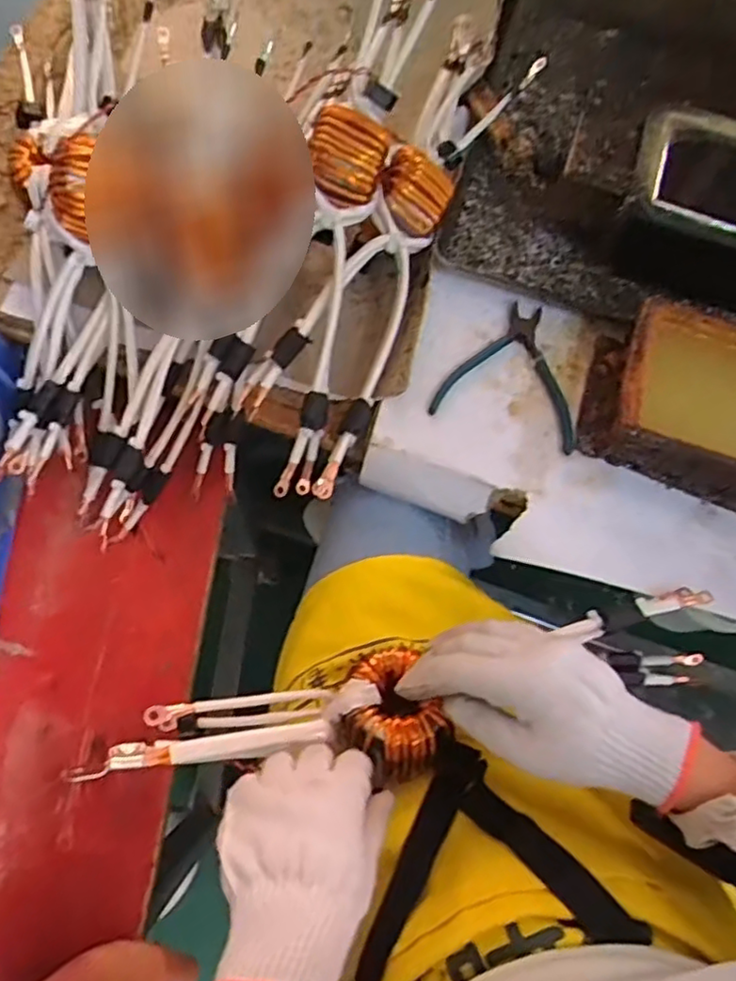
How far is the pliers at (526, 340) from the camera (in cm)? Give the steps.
Opposite edges: (429, 403), (576, 447)
Physical span across the view ≈ 13.9 cm
Span in pixels = √((576 - 429)² + (447 - 403)²) = 153 px
Focal length ≈ 650 px
Distance from the camera = focal length × physical span / span in pixels = 650 × 13.9 / 153 = 59.1 cm
